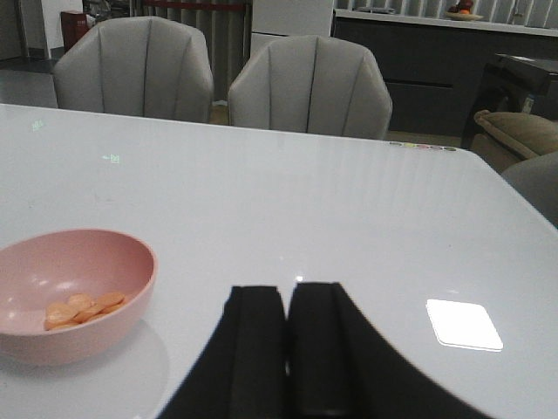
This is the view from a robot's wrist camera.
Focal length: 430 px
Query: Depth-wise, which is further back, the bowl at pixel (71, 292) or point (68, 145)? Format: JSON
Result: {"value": "point (68, 145)"}
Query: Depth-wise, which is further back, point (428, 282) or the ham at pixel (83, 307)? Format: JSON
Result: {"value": "point (428, 282)"}
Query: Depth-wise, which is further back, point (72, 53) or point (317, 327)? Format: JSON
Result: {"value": "point (72, 53)"}
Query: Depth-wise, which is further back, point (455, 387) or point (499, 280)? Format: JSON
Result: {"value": "point (499, 280)"}
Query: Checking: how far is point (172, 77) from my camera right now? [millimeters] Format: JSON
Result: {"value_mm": 1348}
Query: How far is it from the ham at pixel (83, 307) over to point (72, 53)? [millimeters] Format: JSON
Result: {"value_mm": 1162}
